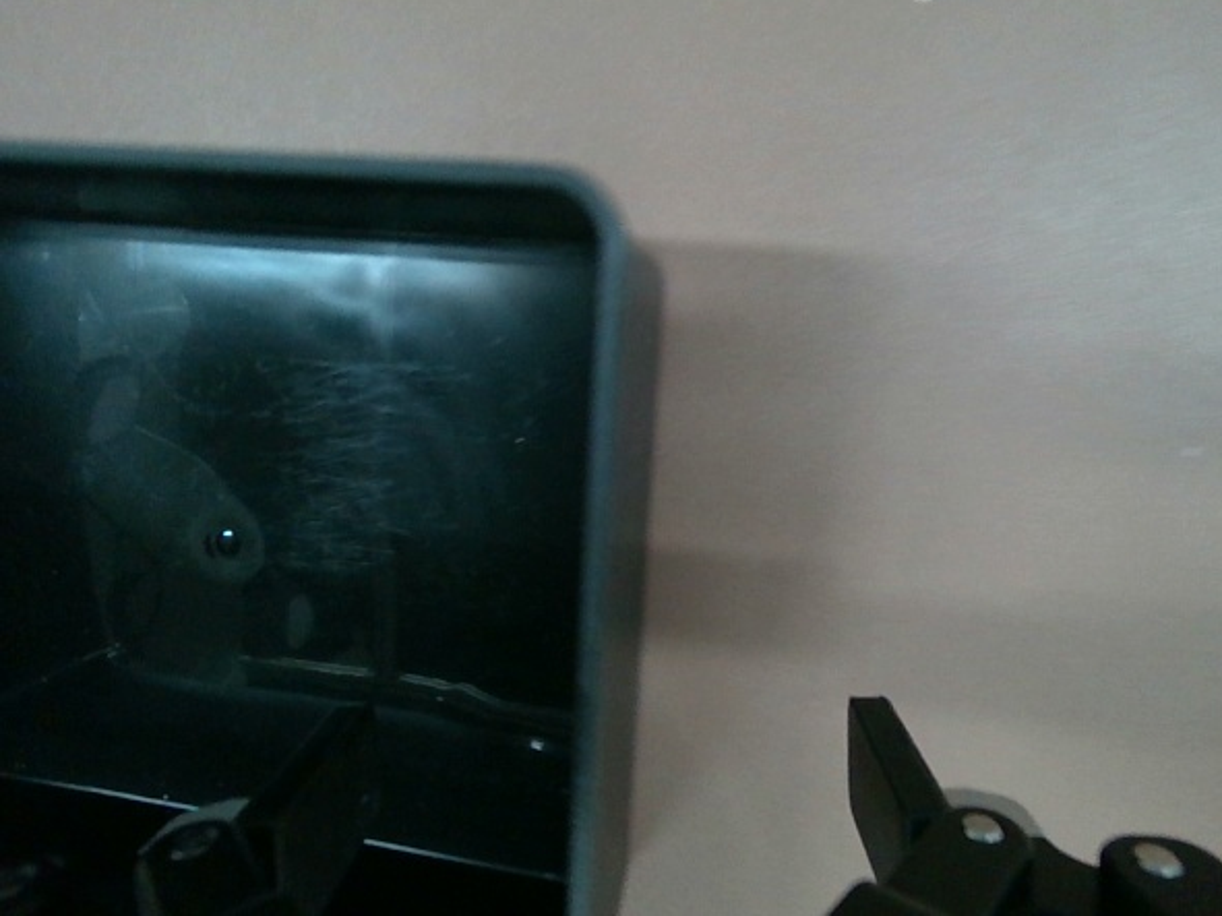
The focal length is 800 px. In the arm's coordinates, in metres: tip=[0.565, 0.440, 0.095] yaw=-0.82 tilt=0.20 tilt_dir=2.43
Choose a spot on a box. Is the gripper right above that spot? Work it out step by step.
Box: pixel (327, 404)
Where the gripper would land: (686, 571)
Error right in the picture ≈ -0.119 m
Error up in the picture ≈ 0.052 m
Picture right, in the arm's axes = (cos(yaw), sin(yaw)) = (cos(-0.82), sin(-0.82)) = (0.682, -0.731)
Picture up, in the arm's axes = (-sin(yaw), cos(yaw)) = (0.731, 0.682)
Move = error right × picture right + error up × picture up = -0.119 × (0.682, -0.731) + 0.052 × (0.731, 0.682) = (-0.043, 0.122) m
Target = tip + move = (0.565, 0.440) + (-0.043, 0.122) = (0.522, 0.562) m
Distance to move = √((-0.043)² + 0.122²) = 0.129 m
Lined up (within 0.02 m)? 0.129 ≥ 0.02, so no
